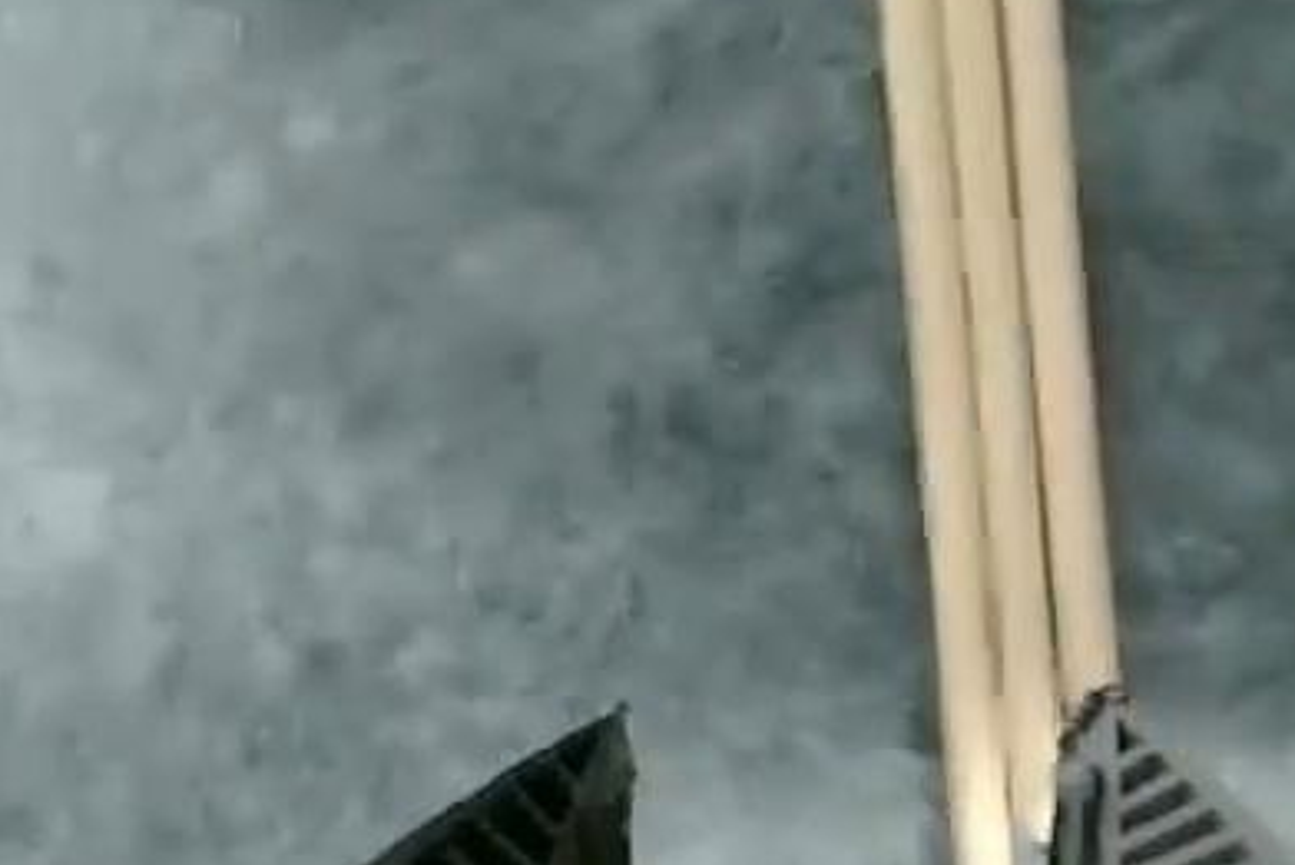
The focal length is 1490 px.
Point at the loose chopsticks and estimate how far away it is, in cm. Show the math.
Location: (991, 402)
Opposite edges: (920, 437), (1095, 422)
Apparent size = √((1095 - 920)² + (437 - 422)²) = 176 px
Actual size ≈ 1.7 cm
Depth = focal length × actual size / apparent size = 1490 × 1.7 / 176 = 14.4 cm
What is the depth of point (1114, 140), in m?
0.147
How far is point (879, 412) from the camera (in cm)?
15.4
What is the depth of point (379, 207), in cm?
15.6
